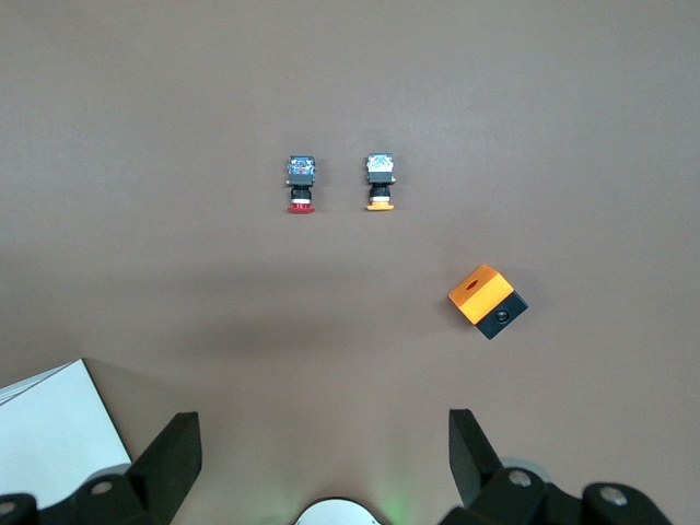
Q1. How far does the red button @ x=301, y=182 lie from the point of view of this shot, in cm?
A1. 58.7 cm

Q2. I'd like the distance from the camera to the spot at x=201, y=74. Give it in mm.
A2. 594 mm

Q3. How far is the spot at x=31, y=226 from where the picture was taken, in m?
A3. 0.637 m

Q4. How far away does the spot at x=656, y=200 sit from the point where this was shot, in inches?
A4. 24.0 in

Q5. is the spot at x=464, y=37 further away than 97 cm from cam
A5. no

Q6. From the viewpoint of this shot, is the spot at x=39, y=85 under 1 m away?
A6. yes

